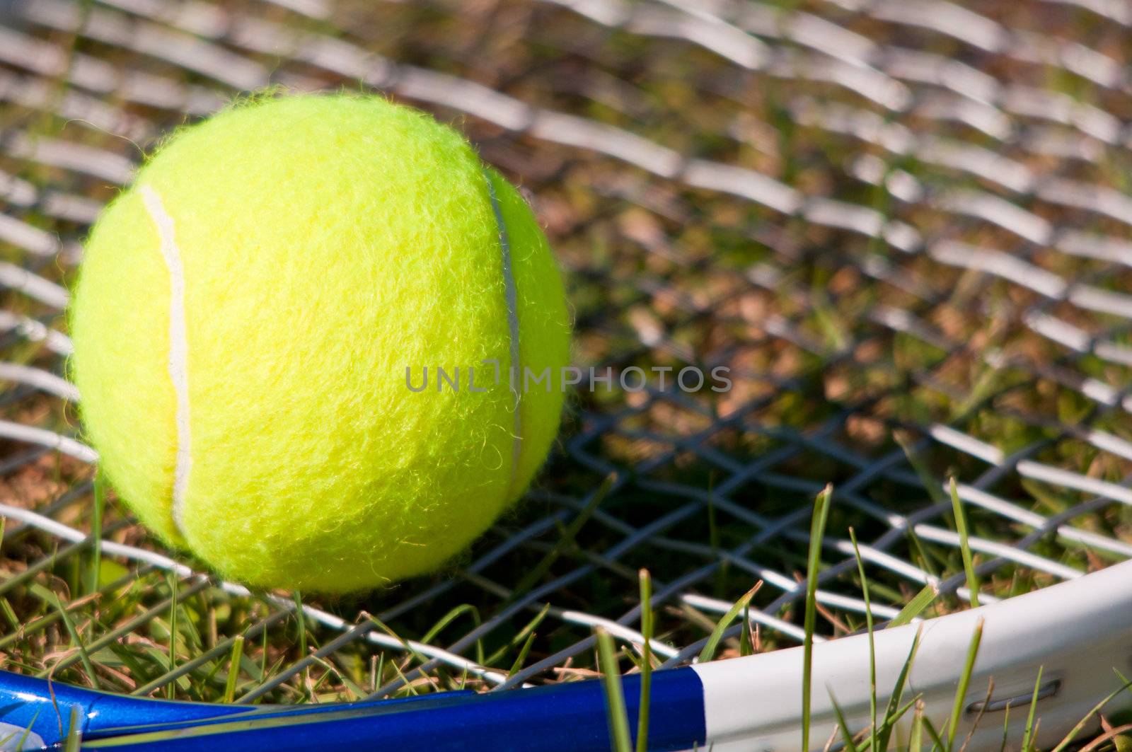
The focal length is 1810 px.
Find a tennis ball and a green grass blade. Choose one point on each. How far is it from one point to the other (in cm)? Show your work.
Tennis ball: at (318, 343), depth ≈ 23.4 cm
Green grass blade: at (965, 544), depth ≈ 24.5 cm
Offset across the image ≈ 9.0 cm
Depth offset = 24.5 − 23.4 = 1.1 cm
Distance = √(offset across the image² + depth offset²) = √(9.0² + 1.1²) = 9.1 cm
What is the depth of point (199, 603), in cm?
26.7
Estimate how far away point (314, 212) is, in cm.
24.0
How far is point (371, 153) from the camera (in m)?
0.249
